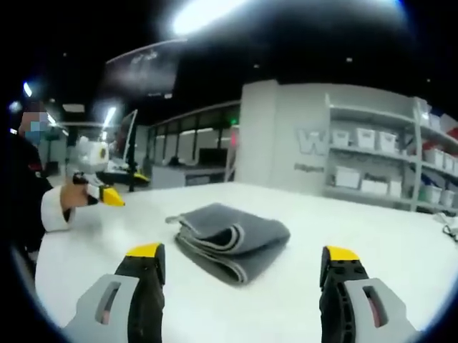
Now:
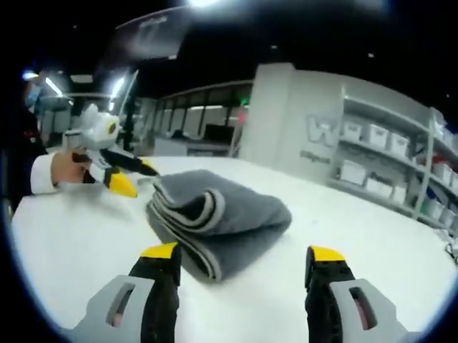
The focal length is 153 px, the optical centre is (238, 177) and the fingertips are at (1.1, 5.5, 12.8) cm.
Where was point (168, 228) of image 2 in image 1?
[202, 253]
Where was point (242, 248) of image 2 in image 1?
[258, 259]
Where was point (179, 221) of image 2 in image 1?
[211, 247]
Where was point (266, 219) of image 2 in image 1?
[272, 236]
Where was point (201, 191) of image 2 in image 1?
[223, 224]
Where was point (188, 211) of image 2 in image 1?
[218, 239]
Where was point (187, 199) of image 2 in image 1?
[213, 231]
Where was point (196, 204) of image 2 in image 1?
[224, 234]
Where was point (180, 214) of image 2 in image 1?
[211, 242]
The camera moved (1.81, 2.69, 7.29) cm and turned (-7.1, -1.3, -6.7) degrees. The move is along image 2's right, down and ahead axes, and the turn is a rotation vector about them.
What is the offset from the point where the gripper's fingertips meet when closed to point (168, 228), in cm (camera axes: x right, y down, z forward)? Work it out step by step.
In image 1: (202, 253)
Lens distortion: too large to triangulate
Depth by eye ≈ 15.9 cm
Right of the camera ≈ -8.2 cm
Down from the camera ≈ 5.9 cm
Offset = (right, down, depth) − fingertips = (-8.2, 5.9, 15.9) − (1.1, 5.5, 12.8) = (-9.3, 0.4, 3.1) cm
Between the fingers? no
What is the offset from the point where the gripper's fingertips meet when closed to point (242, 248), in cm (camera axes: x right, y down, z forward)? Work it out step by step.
In image 1: (258, 259)
Lens distortion: too large to triangulate
Depth by eye ≈ 15.7 cm
Right of the camera ≈ 0.5 cm
Down from the camera ≈ 7.9 cm
Offset = (right, down, depth) − fingertips = (0.5, 7.9, 15.7) − (1.1, 5.5, 12.8) = (-0.6, 2.4, 2.9) cm
Between the fingers? no
